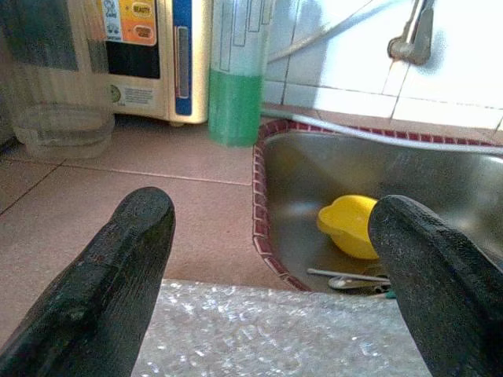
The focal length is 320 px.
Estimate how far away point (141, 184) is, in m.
0.272
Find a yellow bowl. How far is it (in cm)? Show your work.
Location: (343, 220)
Endpoints: (345, 196), (348, 254)
Size in pixels = sqrt((348 - 345)^2 + (254 - 196)^2) = 58 px
Actual size: about 8.5 cm
Depth = focal length * actual size / size in pixels = 320 * 8.5 / 58 = 46.9 cm
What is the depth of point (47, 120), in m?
0.282
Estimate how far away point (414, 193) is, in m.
0.492
